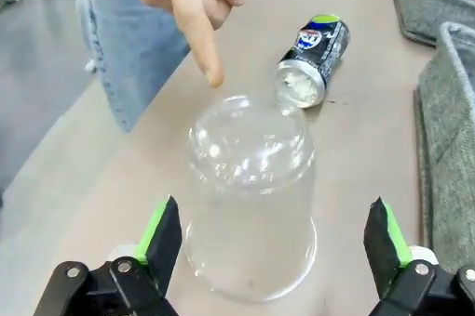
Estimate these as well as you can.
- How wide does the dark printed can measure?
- 48 millimetres
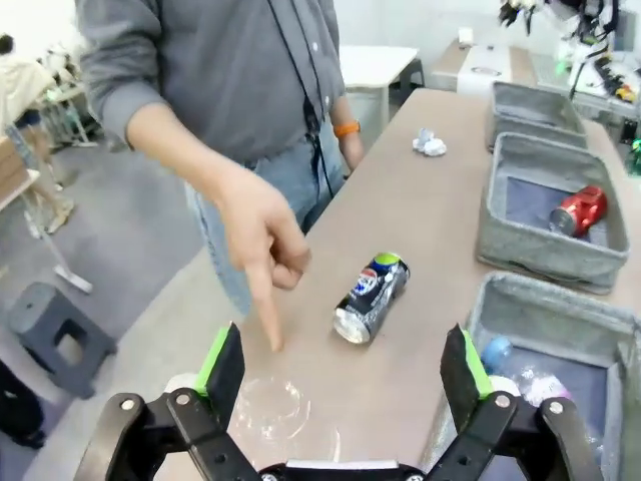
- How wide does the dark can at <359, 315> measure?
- 48 millimetres
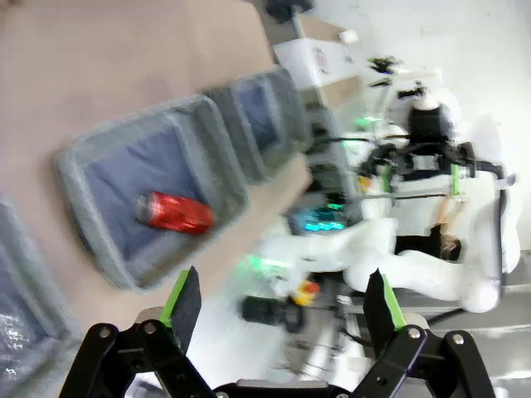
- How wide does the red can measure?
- 59 millimetres
